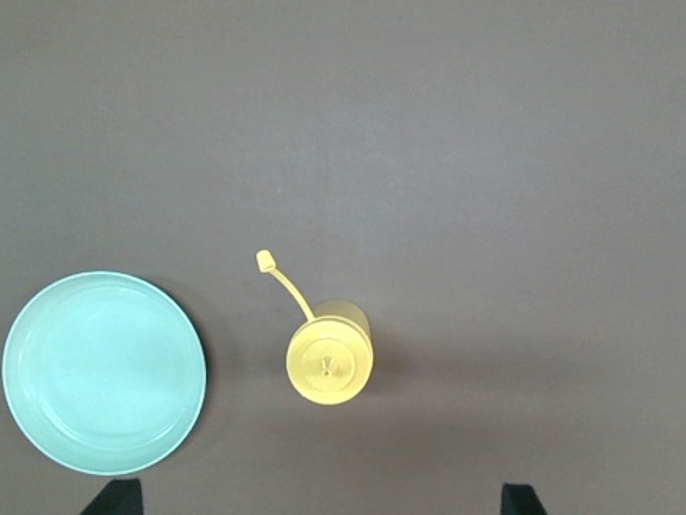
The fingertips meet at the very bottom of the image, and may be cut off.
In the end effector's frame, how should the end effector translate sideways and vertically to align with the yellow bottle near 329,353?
The gripper should go 0.5 inches to the left and 1.0 inches down.
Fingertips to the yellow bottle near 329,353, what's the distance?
Estimated at 10.4 inches.
